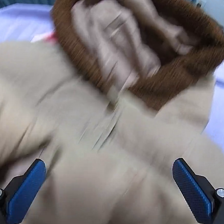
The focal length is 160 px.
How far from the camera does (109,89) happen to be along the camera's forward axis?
0.603 ft

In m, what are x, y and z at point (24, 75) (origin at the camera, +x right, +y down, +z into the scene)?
(-0.119, -0.051, 0.186)

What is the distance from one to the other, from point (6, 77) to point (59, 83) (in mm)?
78

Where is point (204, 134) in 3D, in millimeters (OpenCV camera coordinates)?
(125, 30, 183)

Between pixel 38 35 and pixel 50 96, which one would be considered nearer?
pixel 50 96

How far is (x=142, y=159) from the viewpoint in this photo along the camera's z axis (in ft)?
0.540

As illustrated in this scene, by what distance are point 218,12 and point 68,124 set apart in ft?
4.520

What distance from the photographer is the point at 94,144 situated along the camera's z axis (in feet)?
0.543

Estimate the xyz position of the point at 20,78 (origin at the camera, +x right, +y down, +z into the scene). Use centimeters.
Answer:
(-12.2, -4.5, 18.3)

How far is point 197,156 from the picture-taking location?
0.159 m

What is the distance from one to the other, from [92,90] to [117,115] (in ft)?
0.164

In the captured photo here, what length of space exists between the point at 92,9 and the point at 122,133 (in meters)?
0.185

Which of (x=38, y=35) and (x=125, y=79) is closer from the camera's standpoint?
(x=125, y=79)

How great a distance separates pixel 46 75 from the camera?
19.8cm

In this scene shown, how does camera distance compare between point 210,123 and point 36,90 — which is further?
point 210,123

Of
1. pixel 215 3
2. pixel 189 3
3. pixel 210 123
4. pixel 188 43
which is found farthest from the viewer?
pixel 215 3

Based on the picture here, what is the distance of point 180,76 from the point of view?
0.188 meters

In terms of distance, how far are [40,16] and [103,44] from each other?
0.705 ft

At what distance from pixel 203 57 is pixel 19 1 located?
1196 mm

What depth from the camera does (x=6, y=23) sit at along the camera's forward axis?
286mm

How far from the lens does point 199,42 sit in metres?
0.176

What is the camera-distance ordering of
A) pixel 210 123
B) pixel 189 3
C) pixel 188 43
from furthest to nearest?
pixel 210 123 > pixel 188 43 > pixel 189 3

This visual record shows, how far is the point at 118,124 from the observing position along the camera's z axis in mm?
183
